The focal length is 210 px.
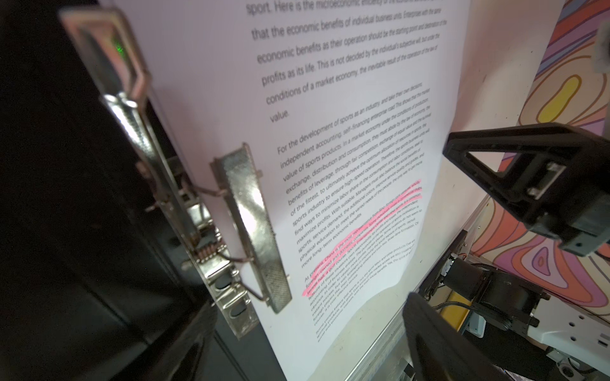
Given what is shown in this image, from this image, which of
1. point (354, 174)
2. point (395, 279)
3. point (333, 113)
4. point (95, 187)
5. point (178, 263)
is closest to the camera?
point (95, 187)

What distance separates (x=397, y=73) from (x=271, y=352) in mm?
195

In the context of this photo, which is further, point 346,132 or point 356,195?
point 356,195

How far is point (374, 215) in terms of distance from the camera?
0.175 metres

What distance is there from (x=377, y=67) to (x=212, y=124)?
0.093 m

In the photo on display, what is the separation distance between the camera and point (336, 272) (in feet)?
0.562

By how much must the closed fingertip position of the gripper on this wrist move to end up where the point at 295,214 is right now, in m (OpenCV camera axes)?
(-0.005, -0.037, 0.024)

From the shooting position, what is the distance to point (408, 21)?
0.396 ft

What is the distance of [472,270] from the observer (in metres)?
0.420

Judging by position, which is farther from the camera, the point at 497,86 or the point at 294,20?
the point at 497,86

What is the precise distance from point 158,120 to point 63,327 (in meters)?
0.069

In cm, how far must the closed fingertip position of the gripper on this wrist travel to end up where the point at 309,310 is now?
7.9

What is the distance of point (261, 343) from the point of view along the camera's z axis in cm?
14.1

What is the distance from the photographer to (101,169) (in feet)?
0.202

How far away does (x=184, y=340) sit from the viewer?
0.235 feet

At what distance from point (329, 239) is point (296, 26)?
115 millimetres

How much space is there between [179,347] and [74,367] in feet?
0.136

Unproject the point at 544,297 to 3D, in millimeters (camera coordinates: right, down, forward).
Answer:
(386, 166, 344)

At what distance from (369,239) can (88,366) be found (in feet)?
0.570

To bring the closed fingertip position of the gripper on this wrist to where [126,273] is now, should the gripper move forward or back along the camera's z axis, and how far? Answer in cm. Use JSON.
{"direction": "back", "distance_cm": 1.9}

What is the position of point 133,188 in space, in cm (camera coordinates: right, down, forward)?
(-5.5, 0.0, 6.8)

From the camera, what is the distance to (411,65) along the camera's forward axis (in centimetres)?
13.7

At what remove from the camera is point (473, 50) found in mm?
191

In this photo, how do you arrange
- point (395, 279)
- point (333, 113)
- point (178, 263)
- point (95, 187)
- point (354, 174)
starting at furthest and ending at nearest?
point (395, 279) > point (354, 174) > point (333, 113) > point (178, 263) > point (95, 187)

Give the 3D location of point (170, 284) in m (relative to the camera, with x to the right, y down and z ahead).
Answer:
(-0.055, 0.037, 0.087)

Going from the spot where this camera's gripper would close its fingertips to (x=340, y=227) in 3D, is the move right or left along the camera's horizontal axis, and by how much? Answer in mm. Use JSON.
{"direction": "right", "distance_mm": 25}

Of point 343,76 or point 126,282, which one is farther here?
point 343,76
